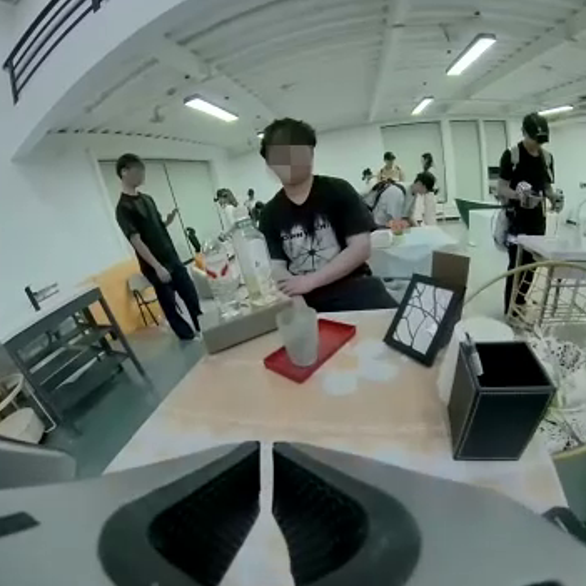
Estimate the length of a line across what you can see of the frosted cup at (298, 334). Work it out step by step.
Physical size ≈ 11.4 cm
Edges: (298, 304), (298, 364)
Size in the image = 364 - 304 = 60 px
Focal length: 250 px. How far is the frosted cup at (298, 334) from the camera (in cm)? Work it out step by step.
Depth = focal length * physical size / size in the image = 250 * 11.4 / 60 = 47.5 cm
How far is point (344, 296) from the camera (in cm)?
92.1
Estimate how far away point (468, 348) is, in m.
0.241
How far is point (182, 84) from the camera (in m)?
2.245
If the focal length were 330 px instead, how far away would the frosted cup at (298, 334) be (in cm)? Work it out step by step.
Depth = focal length * physical size / size in the image = 330 * 11.4 / 60 = 62.7 cm
